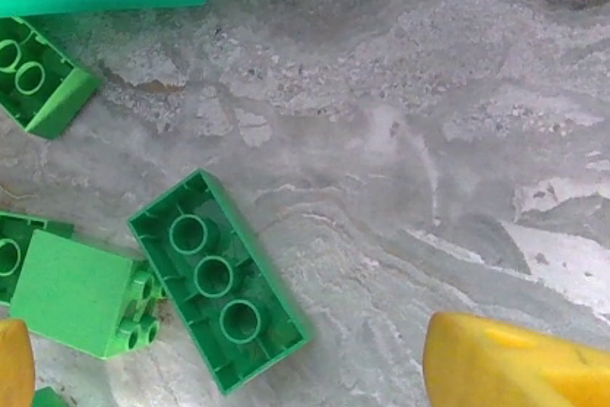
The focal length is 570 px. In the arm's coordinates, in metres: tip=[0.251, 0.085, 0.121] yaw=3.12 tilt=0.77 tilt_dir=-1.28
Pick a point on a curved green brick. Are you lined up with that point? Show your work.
Curved green brick: pixel (242, 316)
Spot straight below the gripper: (318, 318)
Error right in the picture ≈ -0.022 m
Error up in the picture ≈ 0.001 m
Picture right, in the arm's axes = (cos(yaw), sin(yaw)) = (cos(3.12), sin(3.12)) = (-1.000, 0.022)
Picture up, in the arm's axes = (-sin(yaw), cos(yaw)) = (-0.022, -1.000)
Move = error right × picture right + error up × picture up = -0.022 × (-1.000, 0.022) + 0.001 × (-0.022, -1.000) = (0.022, -0.001) m
Target = tip + move = (0.251, 0.085) + (0.022, -0.001) = (0.273, 0.084) m
Distance to move = √(0.022² + (-0.001)²) = 0.022 m
Lined up (within 0.02 m)? 0.022 ≥ 0.02, so no
